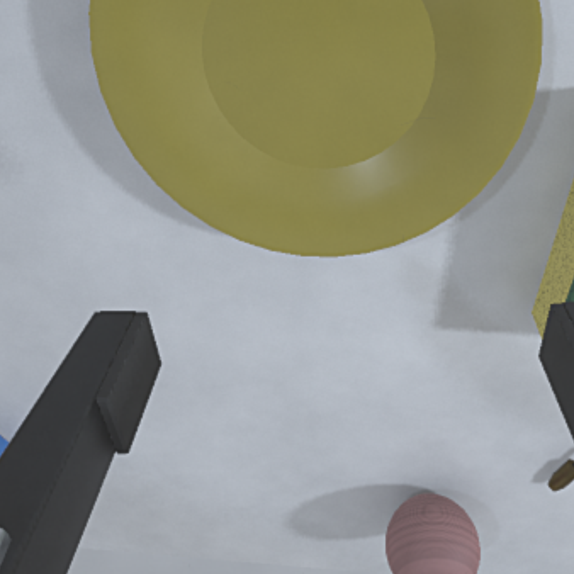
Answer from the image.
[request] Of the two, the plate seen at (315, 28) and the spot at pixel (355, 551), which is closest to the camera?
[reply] plate seen at (315, 28)
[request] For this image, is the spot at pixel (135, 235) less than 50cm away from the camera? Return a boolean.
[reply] True
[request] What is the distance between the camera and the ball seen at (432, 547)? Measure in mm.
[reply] 316
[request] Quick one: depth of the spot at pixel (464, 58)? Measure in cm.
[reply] 17.6
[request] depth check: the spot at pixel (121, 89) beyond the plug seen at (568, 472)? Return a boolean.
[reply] False
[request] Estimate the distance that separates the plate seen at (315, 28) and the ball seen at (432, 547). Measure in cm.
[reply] 28.0
